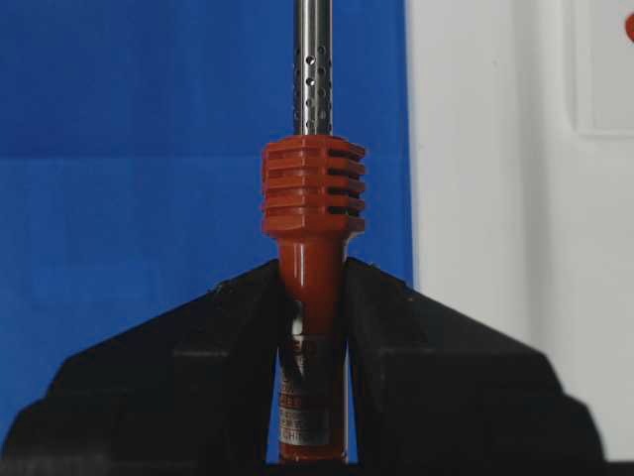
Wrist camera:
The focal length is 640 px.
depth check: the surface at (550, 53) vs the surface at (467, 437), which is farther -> The farther one is the surface at (550, 53).
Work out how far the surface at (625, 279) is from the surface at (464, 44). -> Close to 5.7 in.
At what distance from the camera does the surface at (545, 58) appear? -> Depth: 12.8 in.
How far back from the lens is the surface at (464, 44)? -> The camera is 12.7 in from the surface at (464, 44).
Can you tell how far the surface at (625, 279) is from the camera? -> Maybe 12.8 in.
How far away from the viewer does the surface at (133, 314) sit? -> About 12.4 in from the camera.
